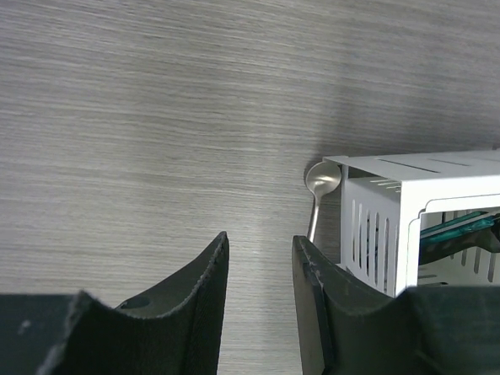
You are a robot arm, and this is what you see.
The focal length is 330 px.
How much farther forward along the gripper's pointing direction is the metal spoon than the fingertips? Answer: 4.3 inches forward.
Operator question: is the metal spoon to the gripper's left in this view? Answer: no
